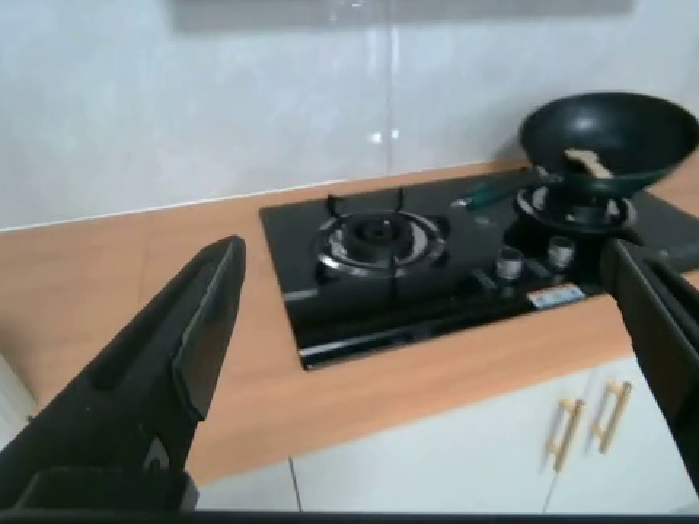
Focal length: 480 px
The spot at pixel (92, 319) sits sixty-seven centimetres from the camera.
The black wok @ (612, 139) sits seventy-eight centimetres from the camera.
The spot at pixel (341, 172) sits one hundred centimetres from the camera.
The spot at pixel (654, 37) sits ninety-eight centimetres from the camera.
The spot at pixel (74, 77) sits seventy-eight centimetres from the camera.
